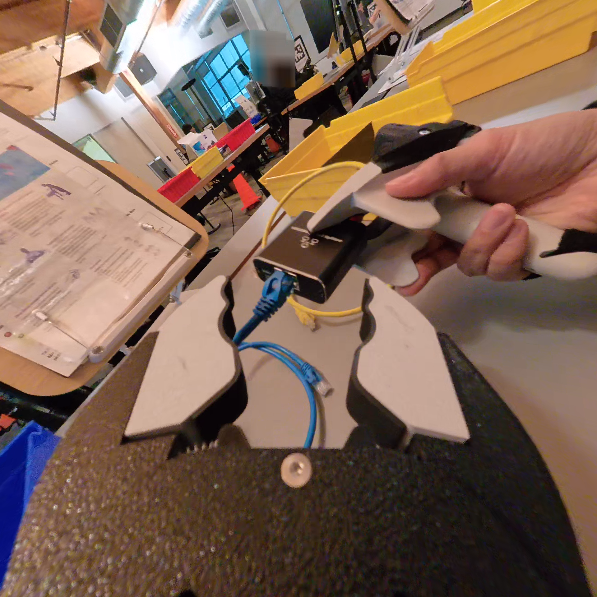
Comparing how far point (2, 43) and point (289, 372) are from the camera, the nearer is point (289, 372).
Of point (10, 53) and point (297, 101), the one nearer the lens is point (297, 101).
The vector from point (289, 372) to point (297, 101) has a length of 3.47 metres.
The camera sees point (596, 590) at a depth of 0.11 metres.
Out of point (387, 45) and point (408, 116), closest to the camera is point (408, 116).
